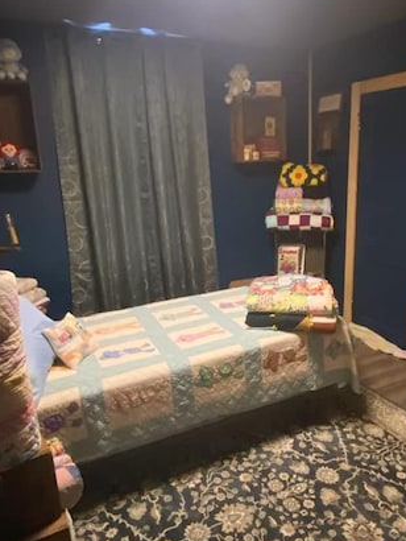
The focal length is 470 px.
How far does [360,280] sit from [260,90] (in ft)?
6.02

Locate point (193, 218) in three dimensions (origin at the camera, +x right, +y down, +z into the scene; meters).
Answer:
(-0.06, -0.44, 3.96)

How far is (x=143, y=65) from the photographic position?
11.7 ft

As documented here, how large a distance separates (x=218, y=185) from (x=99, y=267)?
1.23m

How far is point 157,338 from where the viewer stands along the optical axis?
8.62 ft

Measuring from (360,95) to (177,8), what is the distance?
159 centimetres

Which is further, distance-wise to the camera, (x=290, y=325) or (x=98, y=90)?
(x=98, y=90)

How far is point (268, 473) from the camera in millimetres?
2275

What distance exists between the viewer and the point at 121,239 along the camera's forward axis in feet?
12.3

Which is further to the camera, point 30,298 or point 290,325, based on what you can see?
point 30,298

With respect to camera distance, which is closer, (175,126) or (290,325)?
(290,325)

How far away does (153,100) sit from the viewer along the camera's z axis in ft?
11.9

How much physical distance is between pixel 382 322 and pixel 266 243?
1280mm

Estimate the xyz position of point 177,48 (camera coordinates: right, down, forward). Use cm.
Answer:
(-18, -170, 364)

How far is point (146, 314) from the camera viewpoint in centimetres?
302

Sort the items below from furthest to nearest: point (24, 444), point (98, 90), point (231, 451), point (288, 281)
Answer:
point (98, 90) > point (288, 281) > point (231, 451) > point (24, 444)

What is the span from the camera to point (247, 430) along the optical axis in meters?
2.63

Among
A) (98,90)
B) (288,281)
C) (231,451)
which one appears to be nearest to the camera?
(231,451)

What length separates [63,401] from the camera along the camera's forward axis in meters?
2.08

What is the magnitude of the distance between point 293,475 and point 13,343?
1512mm

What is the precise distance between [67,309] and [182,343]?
1.58 metres

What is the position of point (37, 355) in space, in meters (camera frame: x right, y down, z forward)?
(-0.74, 0.39, 2.23)

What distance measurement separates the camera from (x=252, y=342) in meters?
2.44
